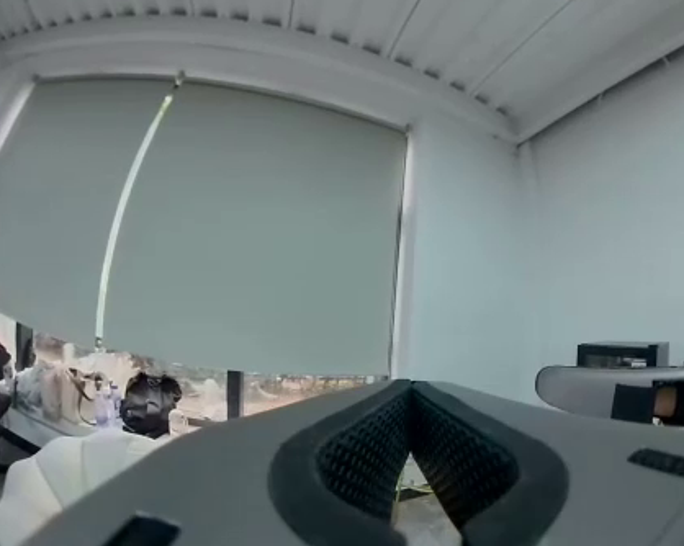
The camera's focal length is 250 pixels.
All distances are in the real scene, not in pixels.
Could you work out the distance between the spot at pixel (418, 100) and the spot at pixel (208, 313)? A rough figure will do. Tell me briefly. Roughly 1.8 m.
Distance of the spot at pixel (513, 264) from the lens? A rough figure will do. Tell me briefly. Maybe 1.4 m.
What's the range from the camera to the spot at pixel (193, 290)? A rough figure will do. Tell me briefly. It's 1.3 m away.
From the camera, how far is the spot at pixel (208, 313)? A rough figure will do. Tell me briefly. It's roughly 1.3 m from the lens.
